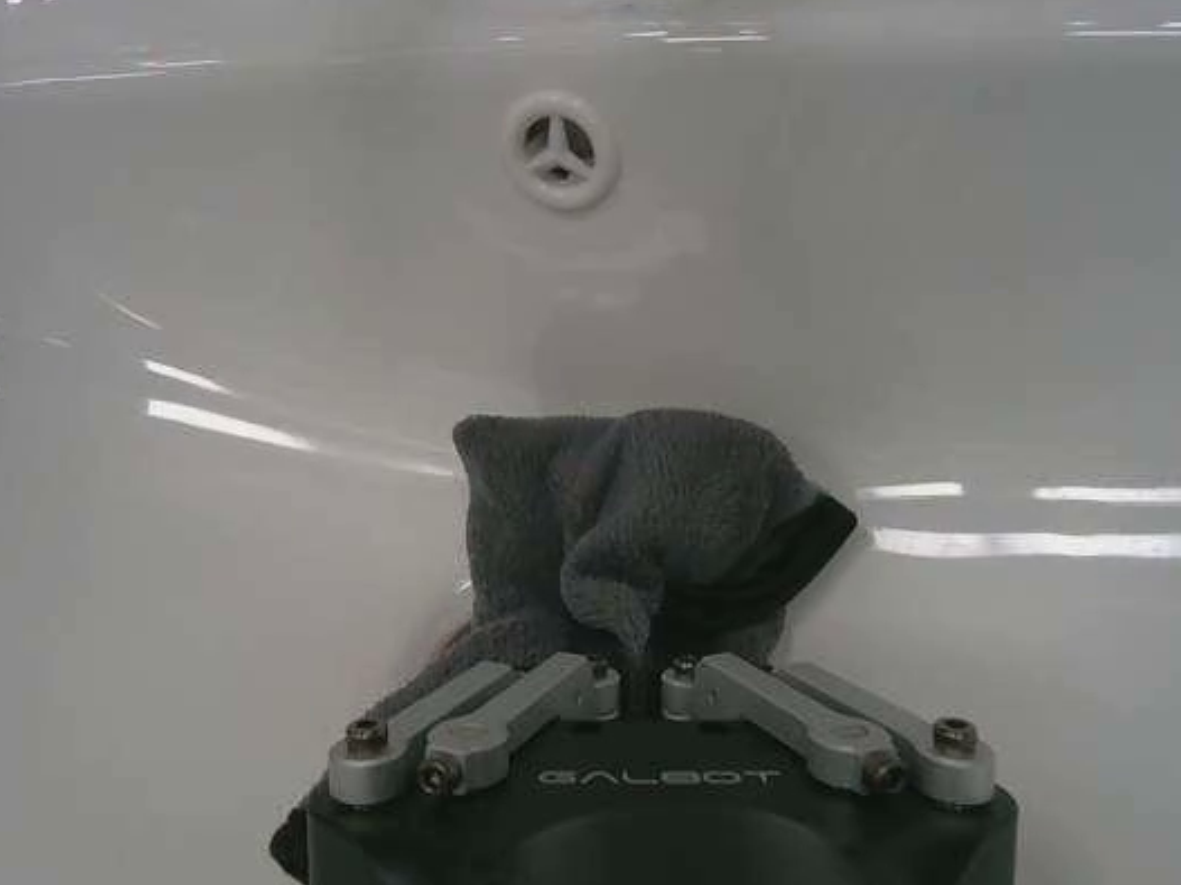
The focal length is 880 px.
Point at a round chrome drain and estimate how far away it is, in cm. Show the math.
Location: (559, 144)
Edges: (562, 92), (562, 209)
Apparent size = 209 - 92 = 117 px
Actual size ≈ 2.7 cm
Distance from the camera = focal length · actual size / apparent size = 880 · 2.7 / 117 = 20.3 cm
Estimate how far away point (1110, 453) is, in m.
0.204
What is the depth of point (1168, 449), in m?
0.199
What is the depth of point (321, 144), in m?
0.230
